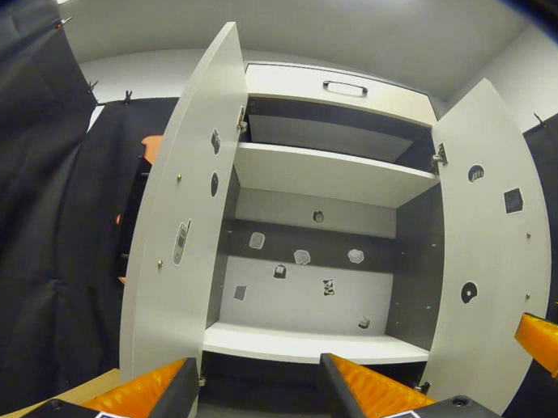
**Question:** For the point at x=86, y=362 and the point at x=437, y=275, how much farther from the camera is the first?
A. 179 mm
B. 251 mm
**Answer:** A

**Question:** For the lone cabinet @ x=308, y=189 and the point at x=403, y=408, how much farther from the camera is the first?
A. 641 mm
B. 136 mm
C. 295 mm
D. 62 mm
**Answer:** A

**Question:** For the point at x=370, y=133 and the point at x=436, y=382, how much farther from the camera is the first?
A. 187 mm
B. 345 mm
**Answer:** B

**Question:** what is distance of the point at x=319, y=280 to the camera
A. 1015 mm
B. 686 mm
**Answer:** B

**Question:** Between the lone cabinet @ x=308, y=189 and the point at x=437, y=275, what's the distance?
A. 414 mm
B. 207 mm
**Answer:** A

